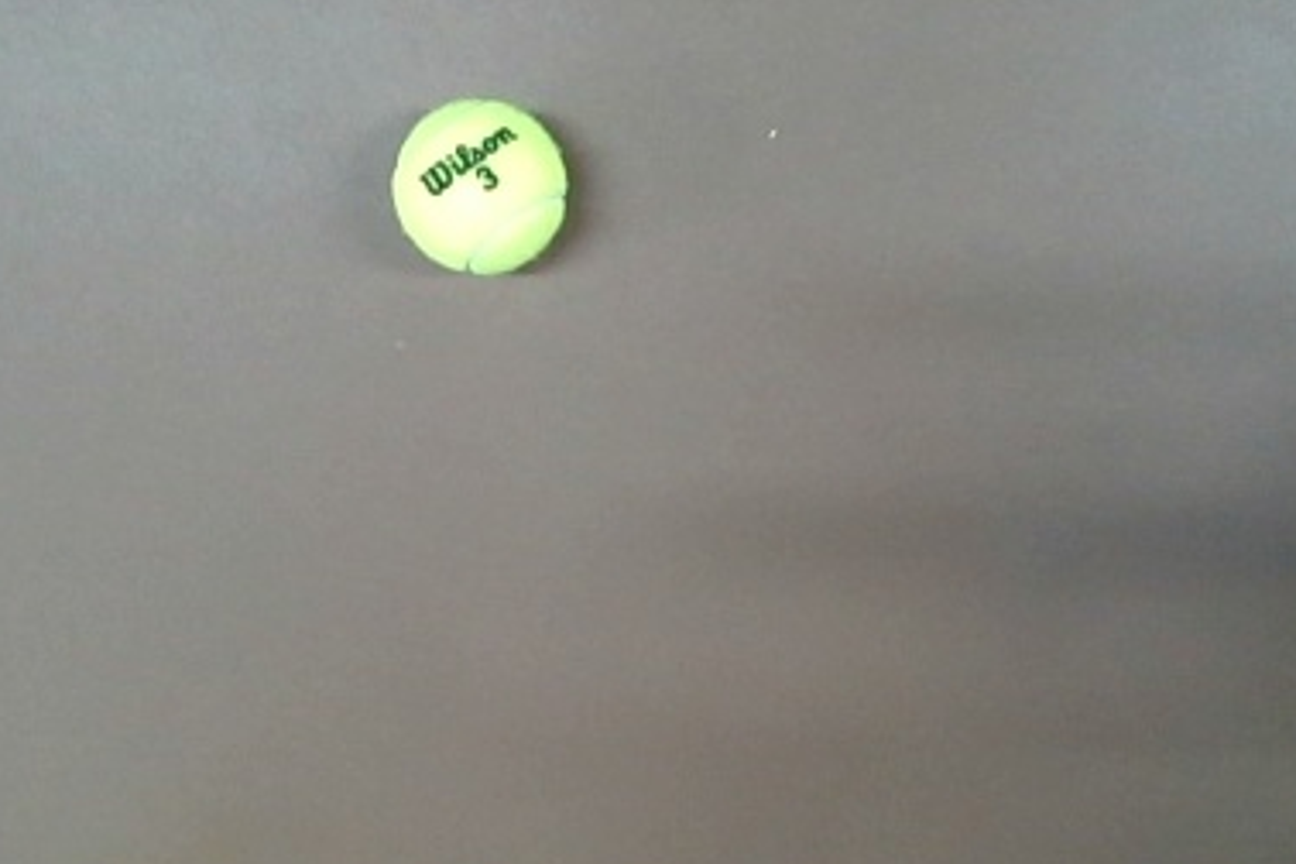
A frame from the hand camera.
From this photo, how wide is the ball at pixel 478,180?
6.8 centimetres.

